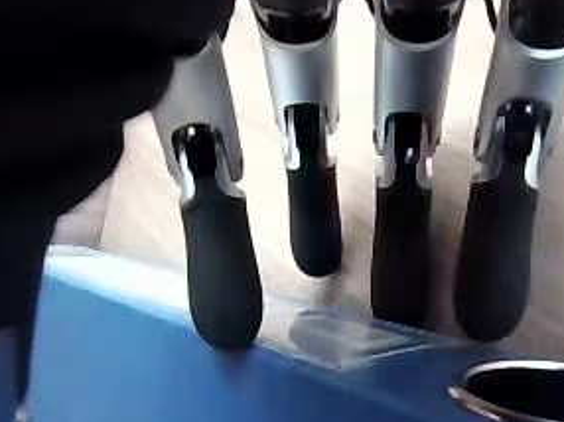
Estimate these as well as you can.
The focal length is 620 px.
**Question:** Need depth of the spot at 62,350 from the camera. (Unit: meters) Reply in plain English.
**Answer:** The range from the camera to the spot at 62,350 is 0.170 m.

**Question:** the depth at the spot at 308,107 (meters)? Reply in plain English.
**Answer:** The range from the camera to the spot at 308,107 is 0.152 m.

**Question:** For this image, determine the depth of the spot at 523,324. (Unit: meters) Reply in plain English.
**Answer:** The spot at 523,324 lies at roughly 0.148 m from the camera.

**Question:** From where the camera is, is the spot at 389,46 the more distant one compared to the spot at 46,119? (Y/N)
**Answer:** Y

